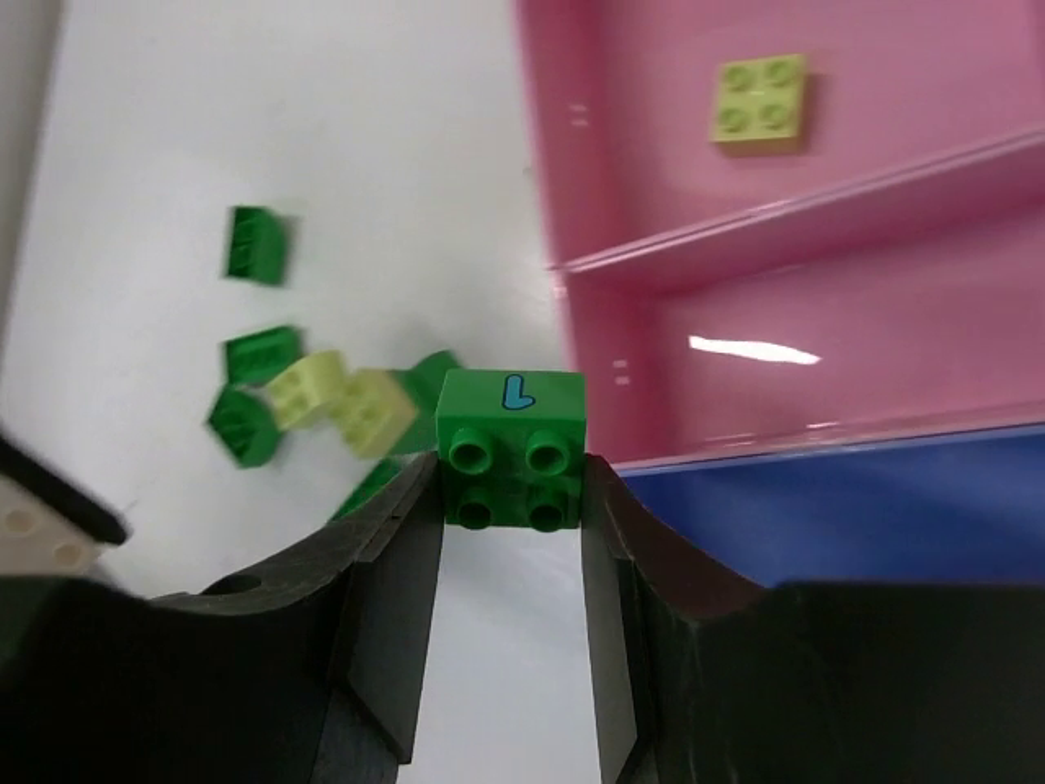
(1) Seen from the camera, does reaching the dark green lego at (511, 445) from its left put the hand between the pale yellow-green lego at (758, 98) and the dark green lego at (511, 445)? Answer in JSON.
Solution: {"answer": "no"}
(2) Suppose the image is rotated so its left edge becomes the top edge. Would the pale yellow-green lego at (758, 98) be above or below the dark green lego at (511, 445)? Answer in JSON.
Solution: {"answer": "below"}
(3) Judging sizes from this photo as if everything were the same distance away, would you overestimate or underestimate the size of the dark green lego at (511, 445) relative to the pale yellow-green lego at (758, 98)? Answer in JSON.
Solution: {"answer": "overestimate"}
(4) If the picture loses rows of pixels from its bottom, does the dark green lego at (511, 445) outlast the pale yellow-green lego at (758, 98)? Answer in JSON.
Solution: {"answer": "no"}
